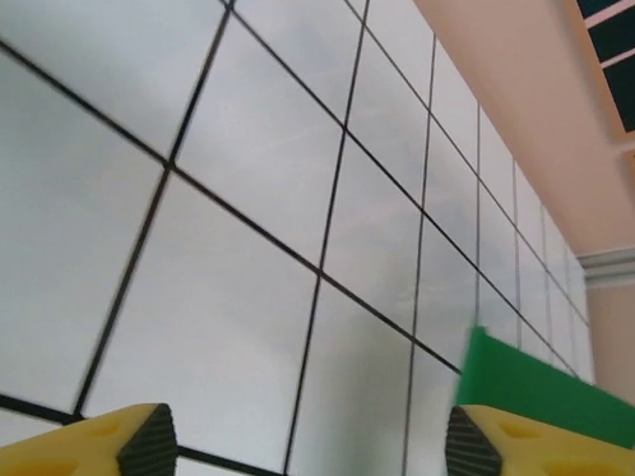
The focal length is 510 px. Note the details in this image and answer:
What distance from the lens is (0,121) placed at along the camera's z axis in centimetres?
15.3

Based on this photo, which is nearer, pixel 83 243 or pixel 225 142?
pixel 83 243

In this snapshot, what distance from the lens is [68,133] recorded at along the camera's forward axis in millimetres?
170

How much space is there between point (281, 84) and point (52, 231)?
153 millimetres

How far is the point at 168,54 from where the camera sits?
213mm

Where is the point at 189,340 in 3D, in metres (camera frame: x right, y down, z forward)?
(-0.049, 0.039, 0.192)

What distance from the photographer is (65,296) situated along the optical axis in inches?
6.23

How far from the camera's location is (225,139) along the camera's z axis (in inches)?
9.03

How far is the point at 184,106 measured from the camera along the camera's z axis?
21.5cm

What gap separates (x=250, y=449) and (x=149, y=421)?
0.436 ft

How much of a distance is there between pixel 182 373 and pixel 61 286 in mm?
55

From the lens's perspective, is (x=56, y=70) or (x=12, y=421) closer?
(x=12, y=421)

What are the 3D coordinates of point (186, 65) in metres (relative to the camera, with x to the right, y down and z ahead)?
(-0.057, -0.075, 0.220)

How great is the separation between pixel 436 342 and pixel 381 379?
0.261 feet

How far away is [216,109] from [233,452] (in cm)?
14.8

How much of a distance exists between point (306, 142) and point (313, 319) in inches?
3.82

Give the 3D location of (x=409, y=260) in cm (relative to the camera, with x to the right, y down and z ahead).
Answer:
(6.3, 1.6, 34.6)

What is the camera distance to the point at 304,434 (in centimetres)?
23.1

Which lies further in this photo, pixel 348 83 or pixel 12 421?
pixel 348 83

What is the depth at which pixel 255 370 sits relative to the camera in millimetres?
216

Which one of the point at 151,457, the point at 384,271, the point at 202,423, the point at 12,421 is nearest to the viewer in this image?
the point at 151,457

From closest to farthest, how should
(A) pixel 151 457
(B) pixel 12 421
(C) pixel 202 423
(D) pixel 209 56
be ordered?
(A) pixel 151 457 < (B) pixel 12 421 < (C) pixel 202 423 < (D) pixel 209 56

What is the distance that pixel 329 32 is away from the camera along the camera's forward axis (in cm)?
32.3
